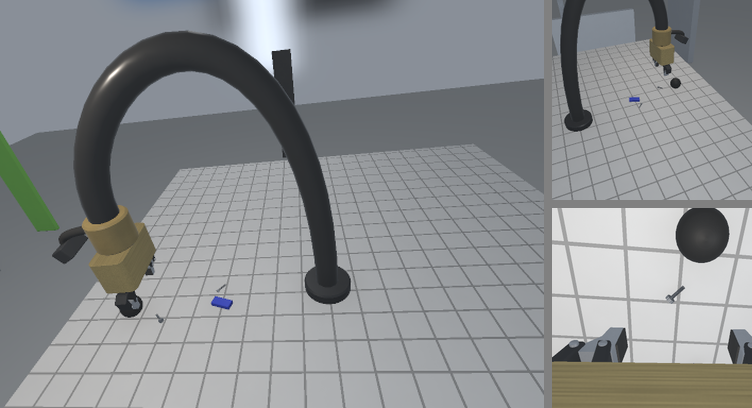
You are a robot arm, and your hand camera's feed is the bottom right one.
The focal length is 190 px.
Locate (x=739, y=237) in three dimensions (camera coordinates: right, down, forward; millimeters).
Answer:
(80, -65, 164)

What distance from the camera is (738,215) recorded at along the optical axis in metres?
0.16

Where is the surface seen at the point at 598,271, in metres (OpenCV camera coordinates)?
(-0.050, -0.036, 0.195)

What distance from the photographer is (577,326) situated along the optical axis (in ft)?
0.75

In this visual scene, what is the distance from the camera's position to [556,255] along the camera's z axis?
193 millimetres

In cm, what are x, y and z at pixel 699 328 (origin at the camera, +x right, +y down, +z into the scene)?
(5.6, 2.5, 21.4)

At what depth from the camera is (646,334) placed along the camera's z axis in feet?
0.74

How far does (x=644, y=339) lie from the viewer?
0.751 ft

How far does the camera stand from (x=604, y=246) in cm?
18.4

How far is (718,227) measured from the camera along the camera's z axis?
0.419 ft

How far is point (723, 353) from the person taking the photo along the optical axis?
0.23 m

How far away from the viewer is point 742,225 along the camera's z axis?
15.9 cm
